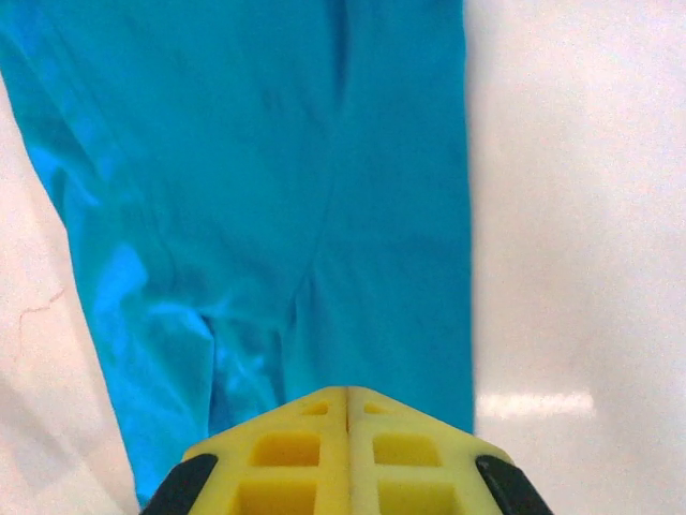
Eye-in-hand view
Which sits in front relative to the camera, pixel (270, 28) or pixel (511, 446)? pixel (270, 28)
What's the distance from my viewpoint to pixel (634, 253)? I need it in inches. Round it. approx. 6 inches
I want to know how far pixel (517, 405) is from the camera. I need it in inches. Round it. approx. 7 inches
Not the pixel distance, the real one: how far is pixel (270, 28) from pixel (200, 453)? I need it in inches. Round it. approx. 6 inches
